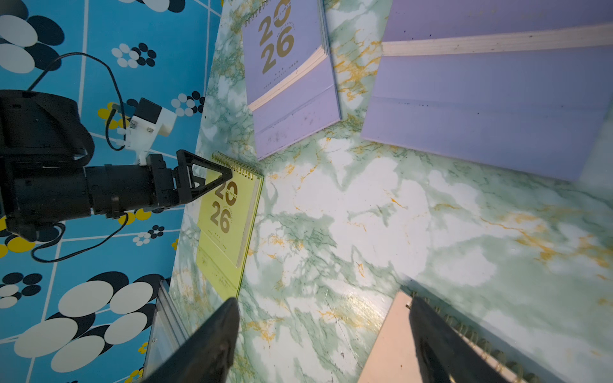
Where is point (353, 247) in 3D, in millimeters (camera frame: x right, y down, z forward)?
(36, 57, 218)

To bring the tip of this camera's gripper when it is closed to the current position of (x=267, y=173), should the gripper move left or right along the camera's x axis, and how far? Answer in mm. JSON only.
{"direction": "left", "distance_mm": 74}

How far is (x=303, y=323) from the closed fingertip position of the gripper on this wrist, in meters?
0.19

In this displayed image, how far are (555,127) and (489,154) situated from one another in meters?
0.04

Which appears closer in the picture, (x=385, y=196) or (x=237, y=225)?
(x=385, y=196)

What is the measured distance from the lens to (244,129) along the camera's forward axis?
357 millimetres

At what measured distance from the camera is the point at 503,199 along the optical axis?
15.1cm

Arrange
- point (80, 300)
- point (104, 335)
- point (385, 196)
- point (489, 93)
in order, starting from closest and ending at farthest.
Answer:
point (489, 93) → point (385, 196) → point (80, 300) → point (104, 335)

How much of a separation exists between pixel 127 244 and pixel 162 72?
0.36 m

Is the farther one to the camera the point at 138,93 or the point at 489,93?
the point at 138,93

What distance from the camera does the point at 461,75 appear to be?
0.17 m

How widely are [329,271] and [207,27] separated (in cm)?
52.8

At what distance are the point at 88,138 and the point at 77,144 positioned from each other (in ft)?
0.06

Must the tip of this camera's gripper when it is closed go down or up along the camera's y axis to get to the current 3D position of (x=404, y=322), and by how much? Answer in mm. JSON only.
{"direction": "down", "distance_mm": 51}

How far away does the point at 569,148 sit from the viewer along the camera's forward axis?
0.13m

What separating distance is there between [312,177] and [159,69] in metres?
0.41

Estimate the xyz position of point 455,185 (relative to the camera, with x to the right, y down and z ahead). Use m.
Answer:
(0.108, -0.001, 0.169)

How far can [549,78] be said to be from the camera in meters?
0.14

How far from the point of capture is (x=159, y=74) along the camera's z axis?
426 millimetres

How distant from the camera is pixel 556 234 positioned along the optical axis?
13.5 cm

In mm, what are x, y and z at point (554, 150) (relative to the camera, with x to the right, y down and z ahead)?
(149, -22, 135)

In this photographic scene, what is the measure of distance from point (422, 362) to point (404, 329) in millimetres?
106

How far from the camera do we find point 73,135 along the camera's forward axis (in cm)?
24.5

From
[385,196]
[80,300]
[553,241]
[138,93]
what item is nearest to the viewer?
[553,241]

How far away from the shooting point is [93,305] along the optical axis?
467 mm

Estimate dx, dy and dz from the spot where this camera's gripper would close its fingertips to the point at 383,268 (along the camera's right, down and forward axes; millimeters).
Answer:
(60, 20, 103)

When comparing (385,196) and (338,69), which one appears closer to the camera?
(385,196)
